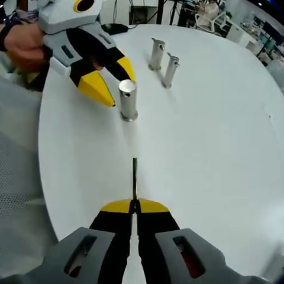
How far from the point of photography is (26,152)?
15.0 cm

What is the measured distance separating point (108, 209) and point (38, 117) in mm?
234

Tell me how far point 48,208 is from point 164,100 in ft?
0.835

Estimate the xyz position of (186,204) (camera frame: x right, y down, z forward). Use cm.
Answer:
(6.3, 8.5, 15.0)

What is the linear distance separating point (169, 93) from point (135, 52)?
0.147 meters

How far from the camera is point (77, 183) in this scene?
0.147 m

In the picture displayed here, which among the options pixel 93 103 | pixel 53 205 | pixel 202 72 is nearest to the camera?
pixel 53 205

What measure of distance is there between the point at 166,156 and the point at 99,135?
10.0cm

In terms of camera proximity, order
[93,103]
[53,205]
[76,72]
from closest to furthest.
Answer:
1. [76,72]
2. [53,205]
3. [93,103]

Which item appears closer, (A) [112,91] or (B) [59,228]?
(B) [59,228]

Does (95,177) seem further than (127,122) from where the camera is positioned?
No

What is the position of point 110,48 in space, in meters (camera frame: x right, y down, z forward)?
(-0.038, -0.123, 0.126)

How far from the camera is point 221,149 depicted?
7.07 inches

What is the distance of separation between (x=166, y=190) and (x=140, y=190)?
0.034 metres

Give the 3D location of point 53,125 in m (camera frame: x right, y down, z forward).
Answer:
(-0.146, -0.028, 0.171)

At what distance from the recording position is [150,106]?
19.3 cm

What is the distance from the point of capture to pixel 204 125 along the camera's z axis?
0.190 m

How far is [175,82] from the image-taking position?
215 millimetres

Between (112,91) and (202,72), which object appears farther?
(202,72)

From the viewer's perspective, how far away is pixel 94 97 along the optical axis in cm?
12.6

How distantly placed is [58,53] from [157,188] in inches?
8.02

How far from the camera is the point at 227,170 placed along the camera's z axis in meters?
0.169

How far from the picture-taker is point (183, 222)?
5.56 inches
